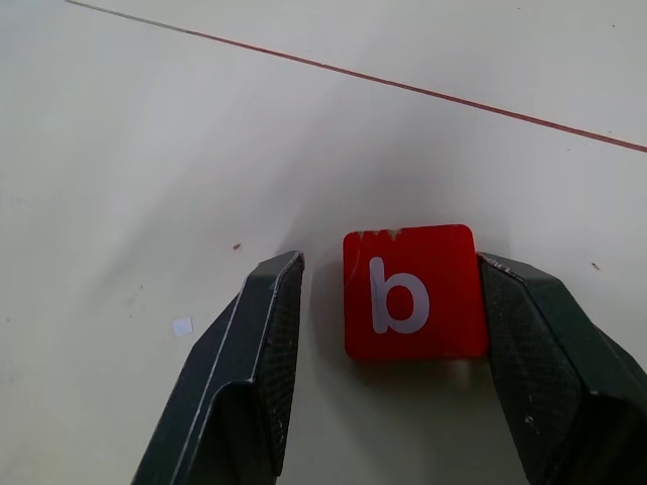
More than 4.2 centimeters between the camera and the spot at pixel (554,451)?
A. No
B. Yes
B. Yes

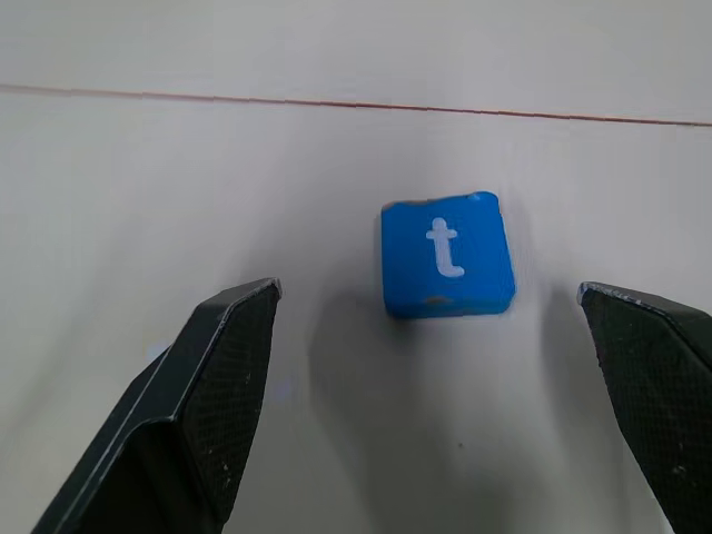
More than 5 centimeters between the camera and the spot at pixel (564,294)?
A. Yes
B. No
A. Yes

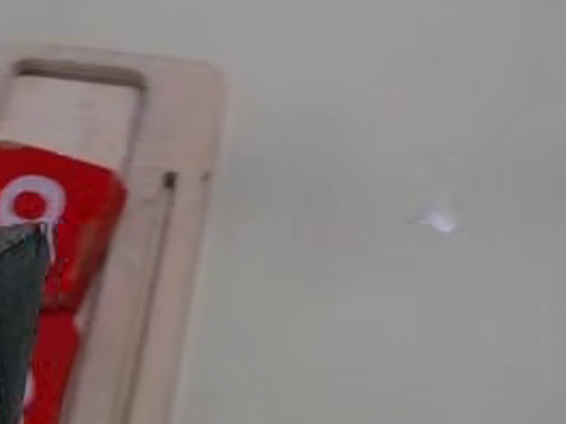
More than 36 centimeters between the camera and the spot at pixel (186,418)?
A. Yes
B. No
B. No

